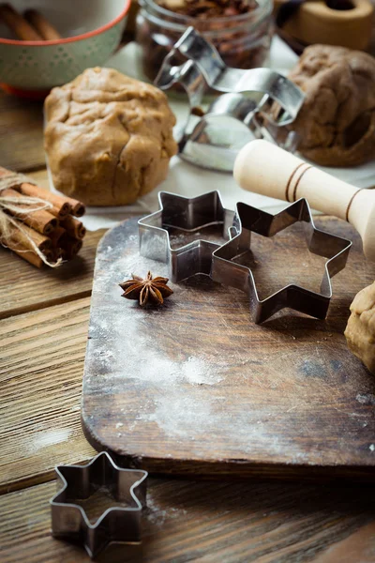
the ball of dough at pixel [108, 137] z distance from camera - 593 millimeters
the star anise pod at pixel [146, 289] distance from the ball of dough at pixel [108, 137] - 114 millimeters
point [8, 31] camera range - 718 millimeters
